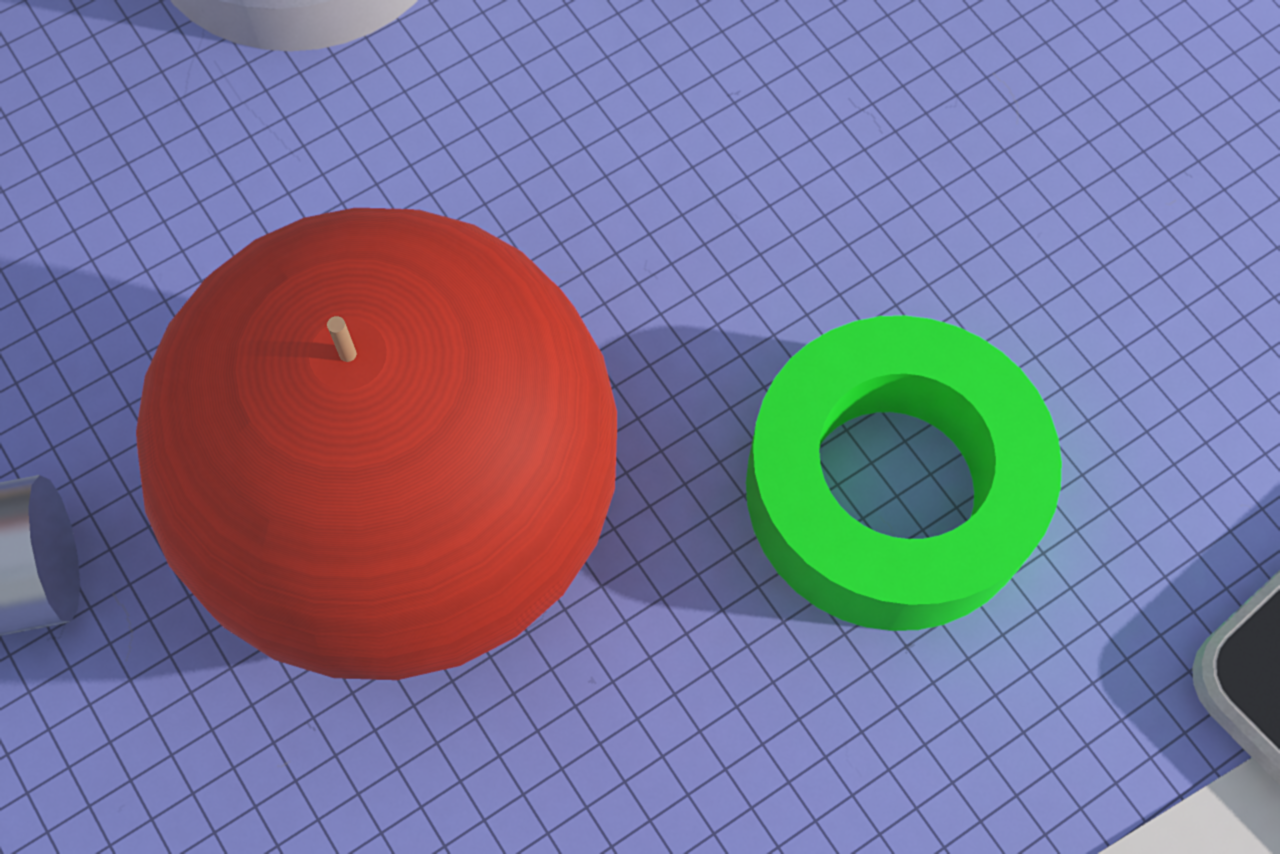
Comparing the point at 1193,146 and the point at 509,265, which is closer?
the point at 509,265

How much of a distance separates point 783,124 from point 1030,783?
0.468 feet

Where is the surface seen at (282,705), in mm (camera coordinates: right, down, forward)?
(-65, 51, 284)

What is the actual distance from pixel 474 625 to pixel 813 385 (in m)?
0.082

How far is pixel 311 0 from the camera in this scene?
321 millimetres

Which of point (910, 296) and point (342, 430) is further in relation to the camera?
point (910, 296)

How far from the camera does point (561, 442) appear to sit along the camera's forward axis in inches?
9.44

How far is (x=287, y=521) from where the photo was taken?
0.227 meters

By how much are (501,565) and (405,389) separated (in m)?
0.031

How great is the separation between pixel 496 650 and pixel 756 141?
0.120m

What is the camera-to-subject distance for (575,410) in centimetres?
24.4

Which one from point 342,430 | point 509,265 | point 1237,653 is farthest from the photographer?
point 1237,653

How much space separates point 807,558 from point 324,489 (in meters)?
0.091

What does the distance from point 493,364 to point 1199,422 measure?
0.150 meters

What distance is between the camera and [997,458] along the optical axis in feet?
0.928

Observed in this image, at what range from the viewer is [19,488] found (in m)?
0.274

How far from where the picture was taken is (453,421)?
0.753ft

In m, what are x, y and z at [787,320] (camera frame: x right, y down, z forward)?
(0.030, -0.021, 0.313)

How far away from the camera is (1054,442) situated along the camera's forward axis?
0.284 meters

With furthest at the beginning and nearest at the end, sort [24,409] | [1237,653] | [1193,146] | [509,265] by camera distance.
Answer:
[1193,146] > [24,409] > [1237,653] > [509,265]

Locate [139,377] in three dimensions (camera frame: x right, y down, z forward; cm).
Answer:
(-9.8, -1.0, 30.7)

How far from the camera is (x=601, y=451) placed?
250mm
